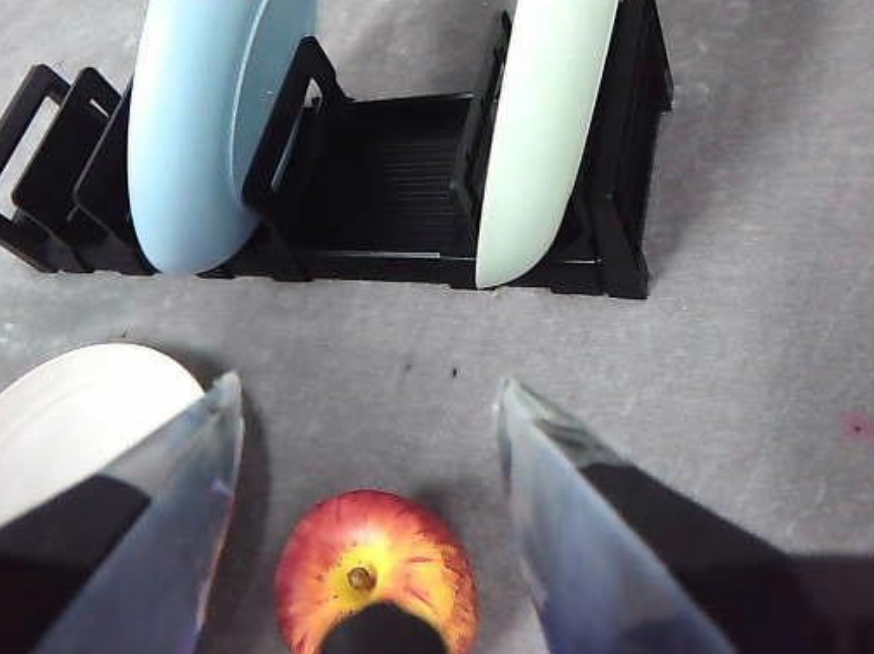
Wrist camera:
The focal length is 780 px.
In which direction and by how much should the end effector translate sideways to align with the plate rack @ column 374, row 170? A rough figure will do.
Answer:
Should be 3 millimetres right.
How far does the hand have to reach forward to get level with the plate rack @ column 374, row 170? A rough figure will do.
Answer:
Around 323 millimetres forward.
